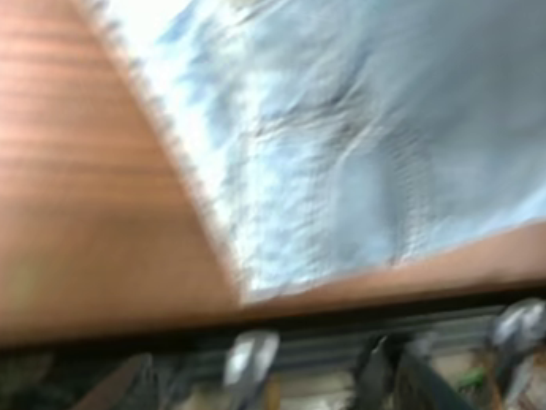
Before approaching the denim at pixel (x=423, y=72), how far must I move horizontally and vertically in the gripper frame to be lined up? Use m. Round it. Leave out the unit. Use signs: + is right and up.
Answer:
0.06, 0.02
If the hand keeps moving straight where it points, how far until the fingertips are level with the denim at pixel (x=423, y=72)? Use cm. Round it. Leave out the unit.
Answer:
16
